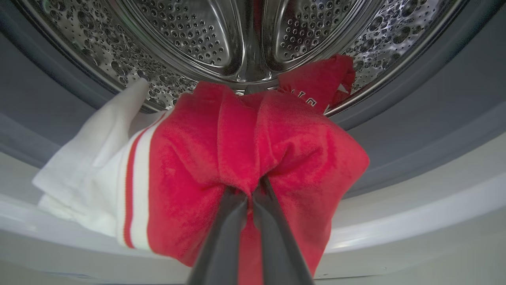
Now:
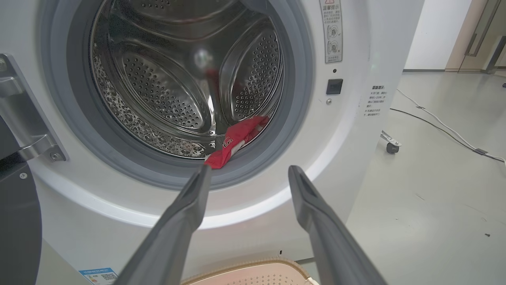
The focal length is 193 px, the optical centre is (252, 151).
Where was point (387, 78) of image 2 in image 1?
out of view
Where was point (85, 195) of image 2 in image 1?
out of view
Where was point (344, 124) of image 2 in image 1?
out of view
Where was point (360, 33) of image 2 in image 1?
out of view
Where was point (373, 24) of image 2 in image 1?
out of view
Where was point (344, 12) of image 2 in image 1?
out of view
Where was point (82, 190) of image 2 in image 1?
out of view
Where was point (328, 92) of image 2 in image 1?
out of view
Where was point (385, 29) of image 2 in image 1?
out of view
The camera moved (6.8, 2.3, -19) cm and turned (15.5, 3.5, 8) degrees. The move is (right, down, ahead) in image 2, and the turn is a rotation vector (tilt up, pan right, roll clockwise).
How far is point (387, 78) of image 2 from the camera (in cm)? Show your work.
Match in image 1: out of view, so can't triangulate
Depth by eye ~ 24.8 cm
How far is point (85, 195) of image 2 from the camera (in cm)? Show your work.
Match in image 1: out of view, so can't triangulate
Depth by eye ~ 28.4 cm
